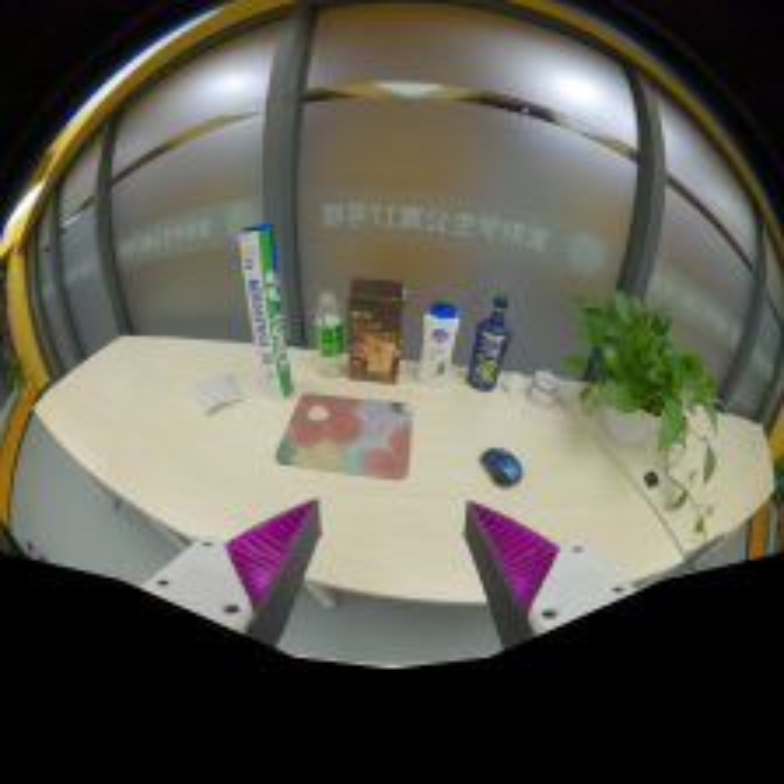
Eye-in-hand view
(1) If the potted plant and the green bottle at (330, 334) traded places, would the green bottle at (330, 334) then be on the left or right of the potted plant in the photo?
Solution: Right.
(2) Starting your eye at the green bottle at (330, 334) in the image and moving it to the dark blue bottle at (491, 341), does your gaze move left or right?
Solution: Right.
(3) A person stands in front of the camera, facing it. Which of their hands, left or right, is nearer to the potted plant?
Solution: Left.
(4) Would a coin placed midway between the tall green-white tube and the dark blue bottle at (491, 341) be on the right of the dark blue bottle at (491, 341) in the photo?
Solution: No.
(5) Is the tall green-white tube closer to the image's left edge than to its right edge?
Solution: Yes.
